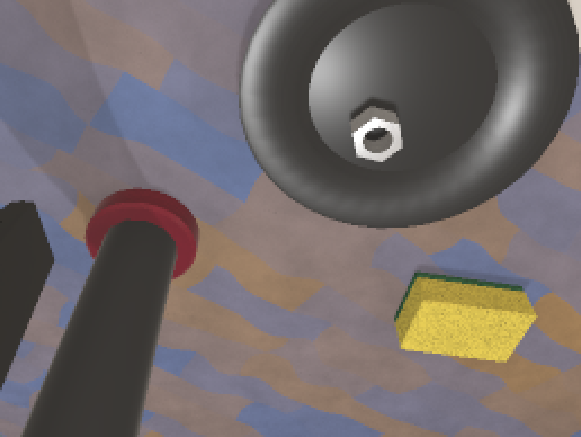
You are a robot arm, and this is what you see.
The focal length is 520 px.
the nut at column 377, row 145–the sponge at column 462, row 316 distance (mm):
179
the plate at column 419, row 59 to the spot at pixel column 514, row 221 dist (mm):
175
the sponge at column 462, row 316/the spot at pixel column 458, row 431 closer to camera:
sponge at column 462, row 316
